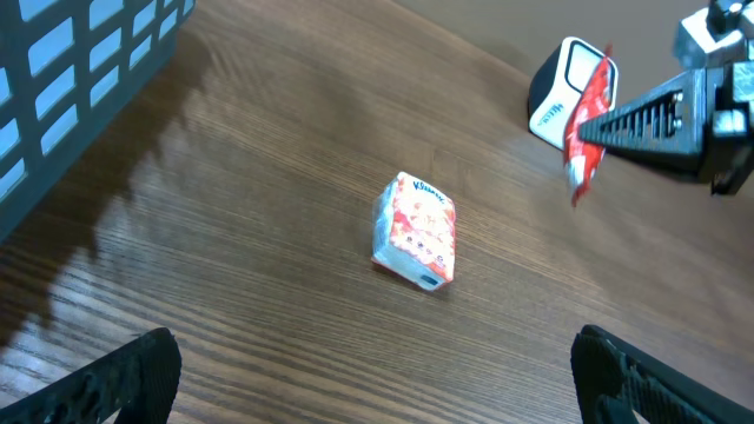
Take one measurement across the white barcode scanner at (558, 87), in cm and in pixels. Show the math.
Actual size ≈ 13.8 cm
Endpoints: (537, 136), (580, 39)
Size in the image = √((580 - 537)² + (136 - 39)²) = 106 px
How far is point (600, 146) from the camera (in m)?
0.290
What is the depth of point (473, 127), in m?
0.425
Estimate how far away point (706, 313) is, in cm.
40.7
